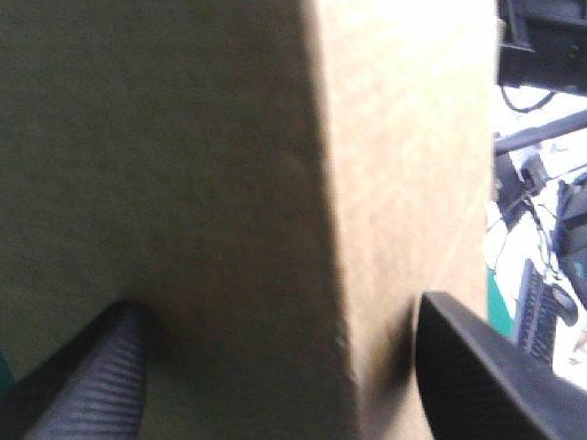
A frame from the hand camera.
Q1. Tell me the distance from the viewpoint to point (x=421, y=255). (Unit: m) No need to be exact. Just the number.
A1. 0.13

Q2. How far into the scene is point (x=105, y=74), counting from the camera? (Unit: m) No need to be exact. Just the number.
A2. 0.10

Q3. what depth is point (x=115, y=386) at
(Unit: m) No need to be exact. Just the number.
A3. 0.10

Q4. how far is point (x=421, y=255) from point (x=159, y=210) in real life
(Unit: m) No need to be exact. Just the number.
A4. 0.06

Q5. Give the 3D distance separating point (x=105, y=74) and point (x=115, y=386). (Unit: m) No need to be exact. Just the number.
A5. 0.05

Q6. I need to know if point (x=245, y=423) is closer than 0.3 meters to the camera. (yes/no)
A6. yes

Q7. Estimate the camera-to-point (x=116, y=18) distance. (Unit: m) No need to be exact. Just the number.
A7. 0.09

